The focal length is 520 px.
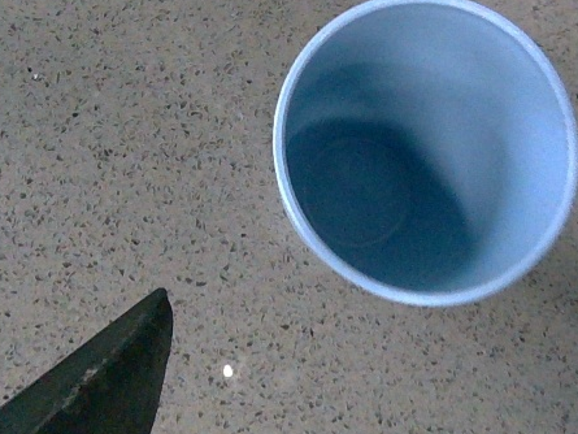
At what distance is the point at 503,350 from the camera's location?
0.220m

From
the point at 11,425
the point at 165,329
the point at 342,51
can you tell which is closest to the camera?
the point at 11,425

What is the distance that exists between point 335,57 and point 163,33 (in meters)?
0.120

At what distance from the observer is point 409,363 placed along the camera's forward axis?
21.7 centimetres

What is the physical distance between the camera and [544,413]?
217mm

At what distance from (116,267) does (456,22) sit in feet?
0.518

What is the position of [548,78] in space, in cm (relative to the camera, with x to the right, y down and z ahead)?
(6.5, -3.5, 12.3)

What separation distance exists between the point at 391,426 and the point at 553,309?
3.49 inches

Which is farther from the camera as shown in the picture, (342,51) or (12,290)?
(12,290)

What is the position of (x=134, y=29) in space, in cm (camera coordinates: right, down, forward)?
(-6.6, -8.1, 22.6)

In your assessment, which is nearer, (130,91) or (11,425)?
(11,425)

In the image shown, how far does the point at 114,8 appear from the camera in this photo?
0.227 m

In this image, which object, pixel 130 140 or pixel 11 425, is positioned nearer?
pixel 11 425

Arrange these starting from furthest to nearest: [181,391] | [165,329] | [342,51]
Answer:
1. [181,391]
2. [342,51]
3. [165,329]

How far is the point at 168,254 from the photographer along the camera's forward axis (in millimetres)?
217

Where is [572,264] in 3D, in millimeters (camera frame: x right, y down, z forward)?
(129, 22, 226)

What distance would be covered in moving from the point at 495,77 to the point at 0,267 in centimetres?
19.5

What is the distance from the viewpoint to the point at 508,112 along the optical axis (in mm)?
143

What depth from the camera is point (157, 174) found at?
220 millimetres

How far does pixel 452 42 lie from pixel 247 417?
0.160 meters

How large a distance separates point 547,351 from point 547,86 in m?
0.142

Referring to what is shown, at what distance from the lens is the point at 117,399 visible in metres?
0.082

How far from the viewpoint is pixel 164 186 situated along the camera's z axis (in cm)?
22.0
